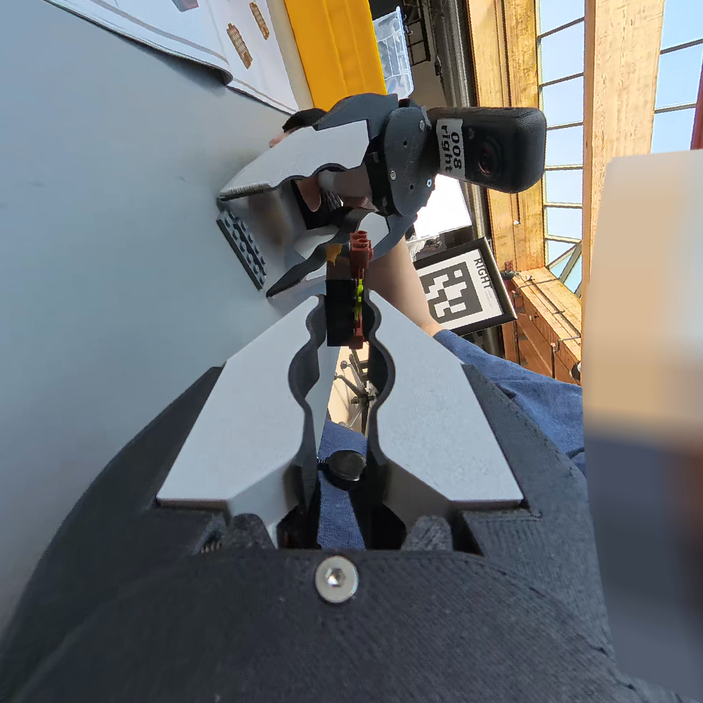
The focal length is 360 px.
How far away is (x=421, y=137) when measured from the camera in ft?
0.805

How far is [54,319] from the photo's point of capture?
9.5 cm

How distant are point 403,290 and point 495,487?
388mm

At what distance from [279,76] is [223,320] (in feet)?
1.025

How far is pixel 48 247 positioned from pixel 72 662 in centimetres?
9.7

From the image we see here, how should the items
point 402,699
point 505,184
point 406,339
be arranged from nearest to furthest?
point 402,699 < point 406,339 < point 505,184

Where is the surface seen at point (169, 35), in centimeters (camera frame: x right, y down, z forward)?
(-8.6, -15.1, 16.1)

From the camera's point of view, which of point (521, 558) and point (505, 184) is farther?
point (505, 184)

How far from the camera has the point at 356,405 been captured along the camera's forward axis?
334.6 centimetres

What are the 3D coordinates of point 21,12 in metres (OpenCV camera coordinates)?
(-0.096, -0.100, 0.098)

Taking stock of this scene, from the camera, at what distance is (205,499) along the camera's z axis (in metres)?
0.066

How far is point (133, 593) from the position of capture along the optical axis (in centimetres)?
5.1

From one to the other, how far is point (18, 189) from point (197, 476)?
9.1cm

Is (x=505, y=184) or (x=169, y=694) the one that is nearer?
(x=169, y=694)

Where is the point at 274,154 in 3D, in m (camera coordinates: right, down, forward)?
(-0.042, -0.110, 0.192)

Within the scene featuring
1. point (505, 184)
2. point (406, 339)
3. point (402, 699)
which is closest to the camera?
point (402, 699)

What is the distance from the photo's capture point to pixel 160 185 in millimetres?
146

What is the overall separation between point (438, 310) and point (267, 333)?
35.66 inches

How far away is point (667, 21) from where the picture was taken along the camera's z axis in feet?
14.886

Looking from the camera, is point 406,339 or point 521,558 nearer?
point 521,558

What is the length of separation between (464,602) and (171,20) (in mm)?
244

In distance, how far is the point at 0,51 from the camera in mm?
91

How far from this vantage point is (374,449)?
75 millimetres
